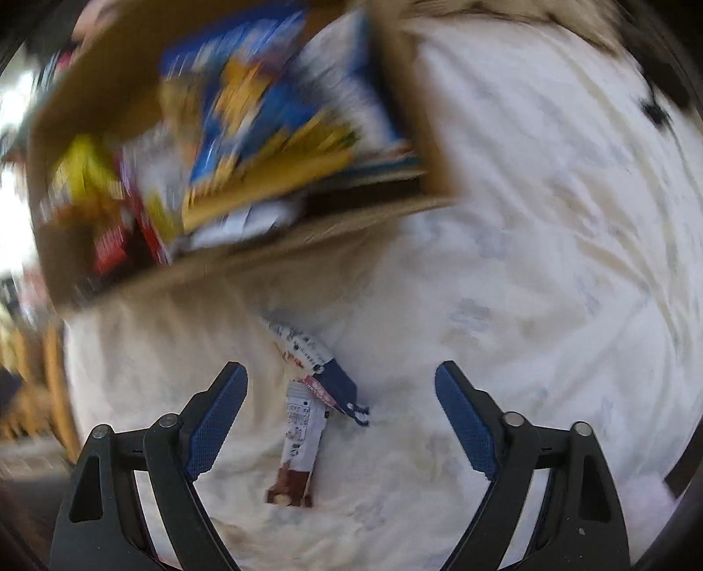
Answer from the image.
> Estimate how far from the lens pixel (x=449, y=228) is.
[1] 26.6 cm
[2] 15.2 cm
2
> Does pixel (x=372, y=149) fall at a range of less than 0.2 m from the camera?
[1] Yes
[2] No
1
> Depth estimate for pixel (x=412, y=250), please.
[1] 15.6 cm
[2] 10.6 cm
1
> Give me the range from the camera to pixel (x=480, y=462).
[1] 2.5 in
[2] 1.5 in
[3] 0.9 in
1
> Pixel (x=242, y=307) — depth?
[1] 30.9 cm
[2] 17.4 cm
2
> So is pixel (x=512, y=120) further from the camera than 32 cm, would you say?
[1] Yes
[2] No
2
